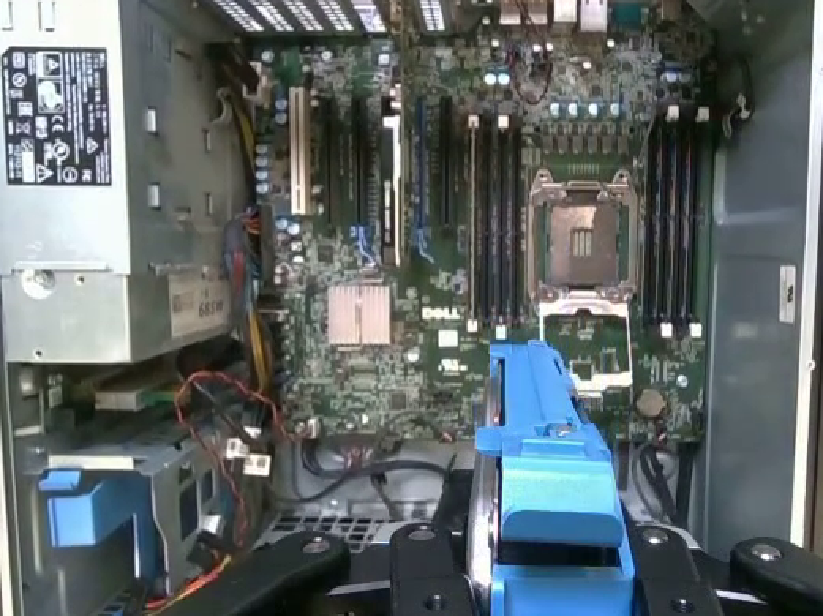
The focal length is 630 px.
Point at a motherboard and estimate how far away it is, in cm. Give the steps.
Position in the image: (503, 182)
Edges: (264, 222), (708, 222)
Size in pixels = 708 - 264 = 444 px
Actual size ~ 31.5 cm
Distance from the camera = focal length * actual size / size in pixels = 630 * 31.5 / 444 = 44.7 cm
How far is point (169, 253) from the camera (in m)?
0.343
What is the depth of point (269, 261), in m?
0.442
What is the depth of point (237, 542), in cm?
39.9
